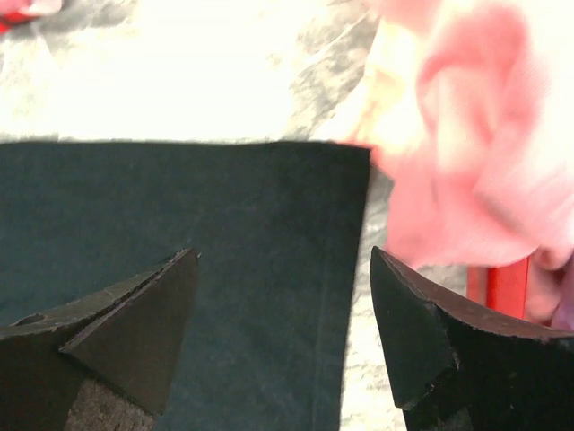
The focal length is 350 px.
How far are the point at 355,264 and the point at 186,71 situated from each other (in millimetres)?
149

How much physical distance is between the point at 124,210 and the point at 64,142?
54 mm

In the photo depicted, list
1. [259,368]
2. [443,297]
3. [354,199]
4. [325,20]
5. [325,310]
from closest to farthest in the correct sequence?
[443,297] < [325,20] < [354,199] < [325,310] < [259,368]

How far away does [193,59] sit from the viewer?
192 mm

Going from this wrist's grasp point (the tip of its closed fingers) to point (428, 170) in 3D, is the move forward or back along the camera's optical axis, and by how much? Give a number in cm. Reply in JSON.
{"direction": "back", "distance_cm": 2.0}

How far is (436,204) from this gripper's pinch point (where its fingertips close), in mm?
65

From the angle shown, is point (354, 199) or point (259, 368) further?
point (259, 368)

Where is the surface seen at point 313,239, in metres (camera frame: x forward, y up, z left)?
(0.216, -0.016, -0.012)

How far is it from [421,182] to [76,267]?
233 millimetres

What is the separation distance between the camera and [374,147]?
7.61 inches

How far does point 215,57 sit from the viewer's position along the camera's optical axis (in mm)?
190

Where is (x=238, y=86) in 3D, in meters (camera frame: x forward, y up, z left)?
(0.194, 0.070, 0.031)

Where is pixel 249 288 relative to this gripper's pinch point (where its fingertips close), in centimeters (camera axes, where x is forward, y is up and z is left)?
(8.3, -3.1, 2.4)

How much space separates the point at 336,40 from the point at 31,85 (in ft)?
0.591

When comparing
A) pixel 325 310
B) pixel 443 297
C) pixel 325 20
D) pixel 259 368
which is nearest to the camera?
pixel 443 297

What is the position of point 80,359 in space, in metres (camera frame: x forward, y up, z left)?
(0.070, -0.029, 0.043)

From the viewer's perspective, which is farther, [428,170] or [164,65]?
[164,65]

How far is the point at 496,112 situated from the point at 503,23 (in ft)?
0.080

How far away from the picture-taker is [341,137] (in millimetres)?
195

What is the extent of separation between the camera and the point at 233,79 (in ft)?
0.633

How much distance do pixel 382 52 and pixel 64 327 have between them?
0.171 meters

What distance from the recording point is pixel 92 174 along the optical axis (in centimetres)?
22.0

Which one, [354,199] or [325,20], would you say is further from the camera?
[354,199]

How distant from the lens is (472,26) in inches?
3.88

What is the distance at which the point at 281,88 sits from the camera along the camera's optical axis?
0.191 m

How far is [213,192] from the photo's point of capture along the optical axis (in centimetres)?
21.4

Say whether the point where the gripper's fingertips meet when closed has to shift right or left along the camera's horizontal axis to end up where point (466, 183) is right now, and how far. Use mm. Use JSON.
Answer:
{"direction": "right", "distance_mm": 63}
